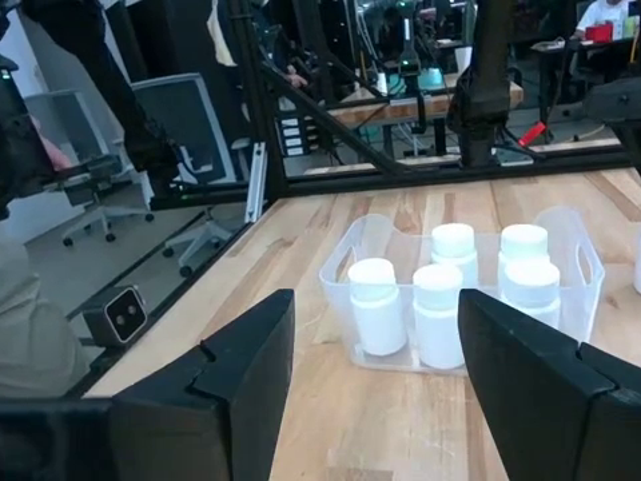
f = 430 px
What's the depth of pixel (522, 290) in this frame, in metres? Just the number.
0.278
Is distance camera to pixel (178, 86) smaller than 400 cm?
Yep.
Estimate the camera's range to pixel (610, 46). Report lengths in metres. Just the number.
3.171
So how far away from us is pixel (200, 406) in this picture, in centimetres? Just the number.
5.8
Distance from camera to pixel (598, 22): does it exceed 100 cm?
Yep.
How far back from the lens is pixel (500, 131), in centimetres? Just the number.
69.4
